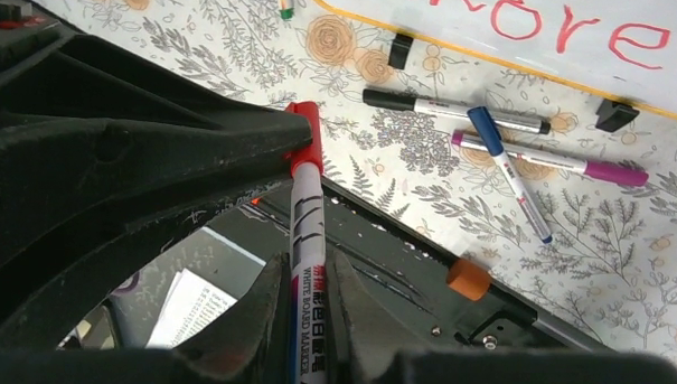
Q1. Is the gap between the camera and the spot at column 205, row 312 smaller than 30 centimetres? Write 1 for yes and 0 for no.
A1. 0

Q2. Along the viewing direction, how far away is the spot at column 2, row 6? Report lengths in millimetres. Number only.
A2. 124

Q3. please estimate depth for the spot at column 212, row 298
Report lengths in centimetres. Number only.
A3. 58.7

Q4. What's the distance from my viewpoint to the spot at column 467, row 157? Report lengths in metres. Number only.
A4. 0.401

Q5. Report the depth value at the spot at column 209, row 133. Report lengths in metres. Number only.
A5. 0.129

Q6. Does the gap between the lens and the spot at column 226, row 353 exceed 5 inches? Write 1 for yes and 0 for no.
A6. 0

